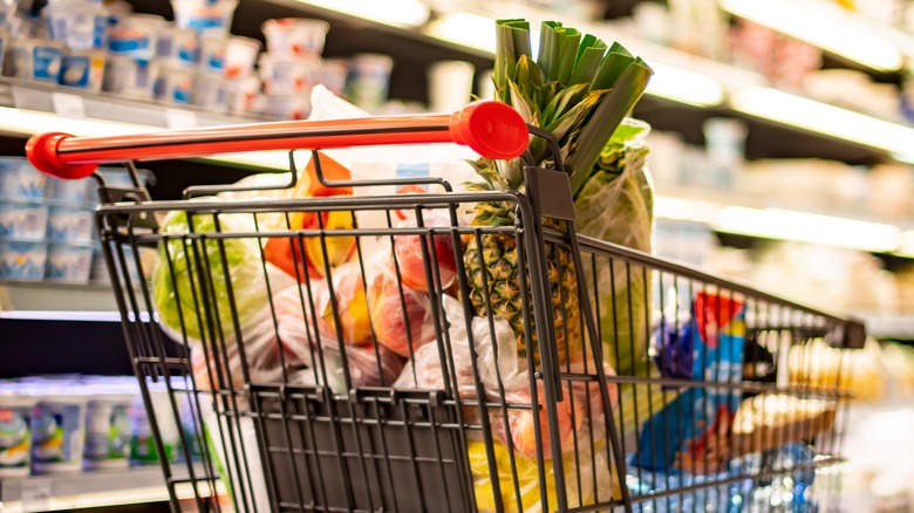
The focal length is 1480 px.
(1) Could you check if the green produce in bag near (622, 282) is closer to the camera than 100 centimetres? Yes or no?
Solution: no
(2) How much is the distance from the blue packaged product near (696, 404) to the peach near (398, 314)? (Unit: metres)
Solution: about 0.584 metres
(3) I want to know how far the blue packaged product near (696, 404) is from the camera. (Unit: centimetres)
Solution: about 191.7 centimetres
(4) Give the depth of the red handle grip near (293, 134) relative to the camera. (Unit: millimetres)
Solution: about 1326 millimetres
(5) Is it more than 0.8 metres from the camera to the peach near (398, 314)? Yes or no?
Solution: yes
